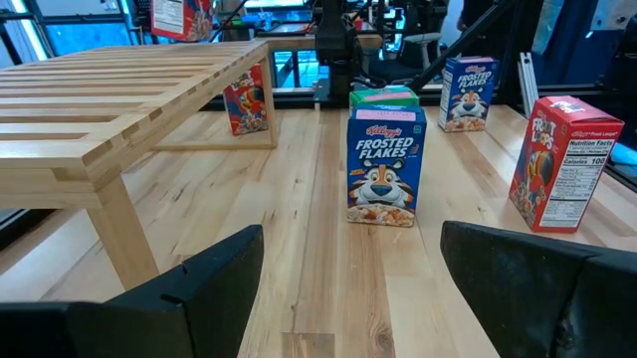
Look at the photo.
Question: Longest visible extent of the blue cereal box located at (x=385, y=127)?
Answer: 13.1 centimetres

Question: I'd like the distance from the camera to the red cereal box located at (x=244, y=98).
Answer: 59.9 centimetres

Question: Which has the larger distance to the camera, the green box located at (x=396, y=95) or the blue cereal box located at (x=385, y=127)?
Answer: the green box

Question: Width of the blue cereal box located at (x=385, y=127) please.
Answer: 7.4 centimetres

